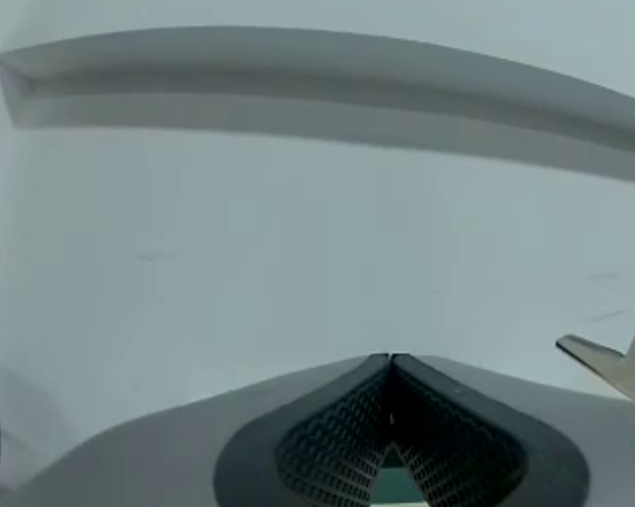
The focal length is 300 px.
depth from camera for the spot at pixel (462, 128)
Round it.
Estimated at 0.60 m.
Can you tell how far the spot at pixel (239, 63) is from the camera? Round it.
It's about 0.62 m away.
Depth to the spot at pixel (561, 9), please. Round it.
Roughly 0.42 m.
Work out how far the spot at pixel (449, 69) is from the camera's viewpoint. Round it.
It's 0.51 m away.
